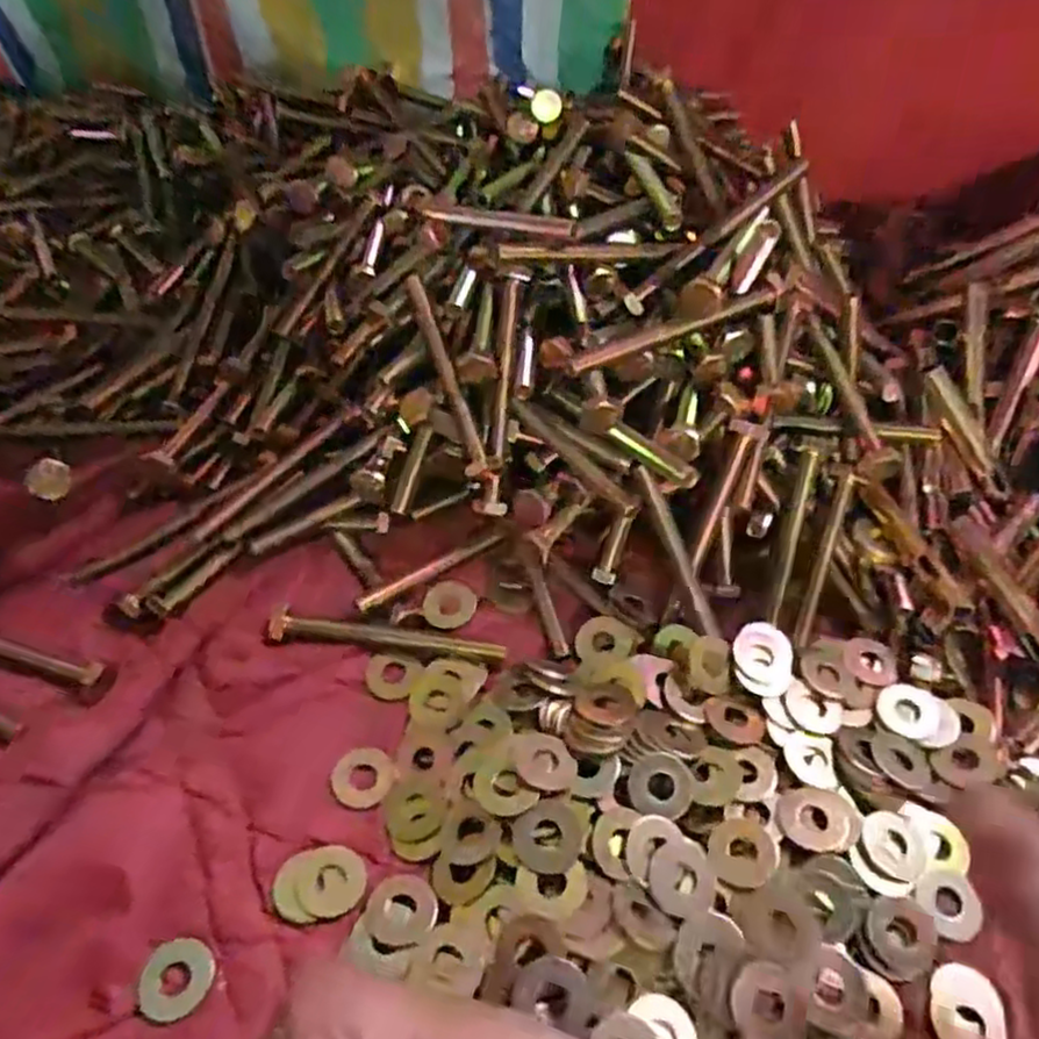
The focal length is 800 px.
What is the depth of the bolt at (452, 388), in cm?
37.2
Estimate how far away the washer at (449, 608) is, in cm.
36.5
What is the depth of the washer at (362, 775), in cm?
31.4
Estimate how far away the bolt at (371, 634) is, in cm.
35.1
